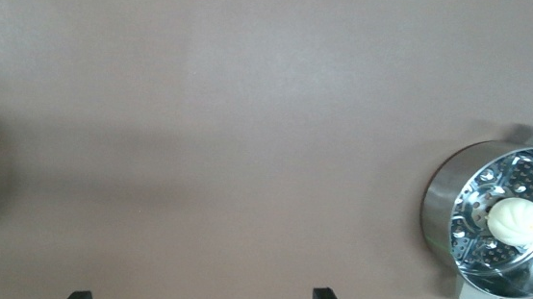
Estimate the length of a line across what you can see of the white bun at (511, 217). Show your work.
Physical size: about 7.4 cm
Endpoints: (511, 198), (511, 245)
Size in pixels = 245 - 198 = 47 px
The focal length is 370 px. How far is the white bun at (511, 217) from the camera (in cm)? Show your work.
Distance = focal length * physical size / size in pixels = 370 * 7.4 / 47 = 58.3 cm
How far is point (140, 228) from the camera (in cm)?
61.5
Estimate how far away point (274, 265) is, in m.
0.63
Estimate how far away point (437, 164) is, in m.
0.61
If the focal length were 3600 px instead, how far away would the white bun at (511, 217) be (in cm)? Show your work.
Distance = focal length * physical size / size in pixels = 3600 * 7.4 / 47 = 566.8 cm
